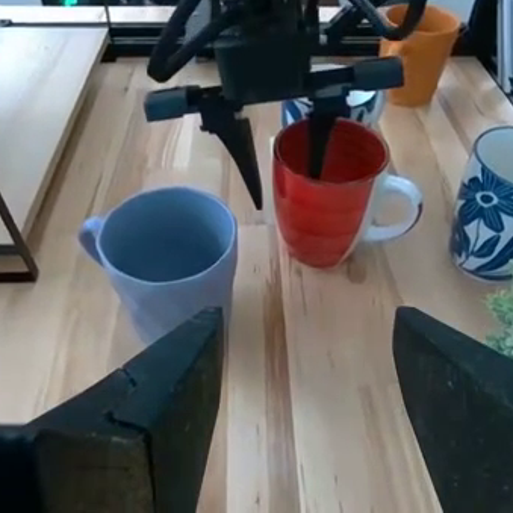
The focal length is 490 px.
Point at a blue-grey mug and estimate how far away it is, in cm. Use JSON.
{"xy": [162, 242], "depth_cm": 36.4}
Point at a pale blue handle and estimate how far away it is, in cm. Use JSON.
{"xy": [91, 227], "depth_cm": 33.7}
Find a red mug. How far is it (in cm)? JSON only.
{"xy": [326, 205], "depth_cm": 35.8}
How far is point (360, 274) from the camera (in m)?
0.422
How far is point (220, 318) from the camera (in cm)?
10.5
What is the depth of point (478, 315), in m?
0.394
